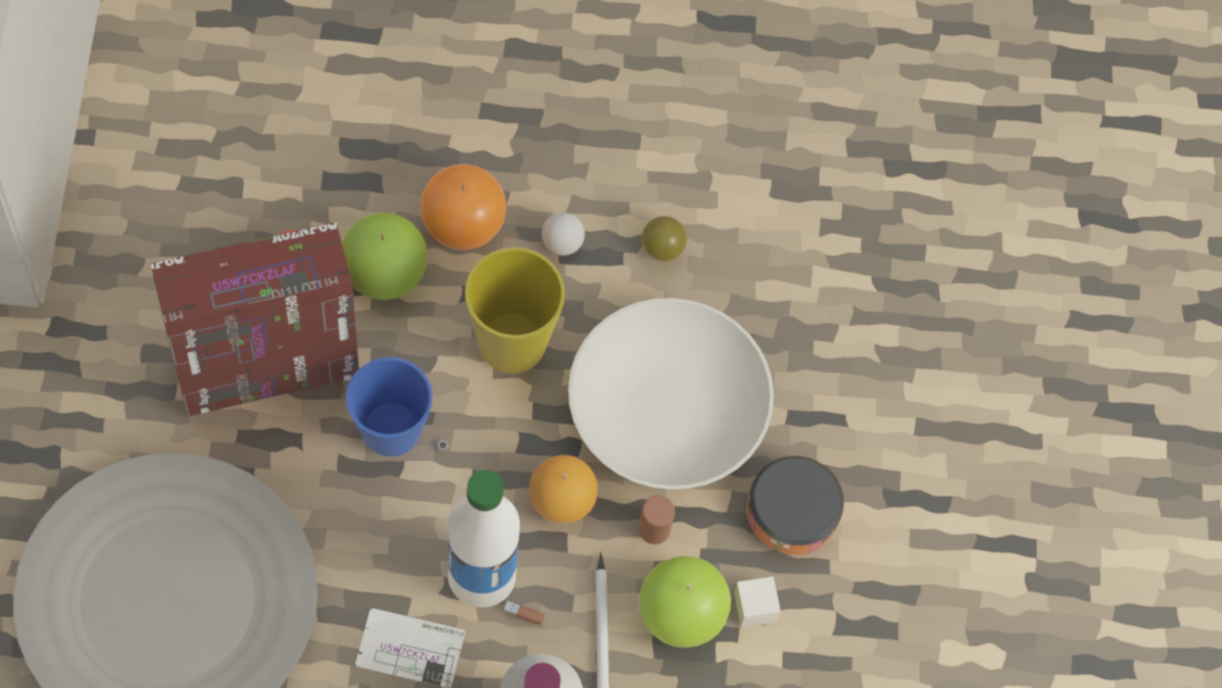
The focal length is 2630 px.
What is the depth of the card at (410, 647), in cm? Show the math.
Physical span: about 8.5 cm
Opposite edges: (363, 637), (458, 659)
Span in pixels = sqrt((458 - 363)^2 + (659 - 637)^2) = 98 px
Depth = focal length * physical span / span in pixels = 2630 * 8.5 / 98 = 228.1 cm
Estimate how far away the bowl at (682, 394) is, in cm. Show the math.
Physical span: about 18.4 cm
Opposite edges: (569, 394), (772, 394)
Span in pixels = 772 - 569 = 203 px
Depth = focal length * physical span / span in pixels = 2630 * 18.4 / 203 = 238.4 cm
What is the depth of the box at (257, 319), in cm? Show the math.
Physical span: about 15.9 cm
Opposite edges: (168, 340), (353, 297)
Span in pixels = sqrt((353 - 168)^2 + (340 - 297)^2) = 190 px
Depth = focal length * physical span / span in pixels = 2630 * 15.9 / 190 = 220.1 cm
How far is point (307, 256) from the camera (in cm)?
221.5
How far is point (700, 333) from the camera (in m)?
2.42
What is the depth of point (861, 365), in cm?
243.8
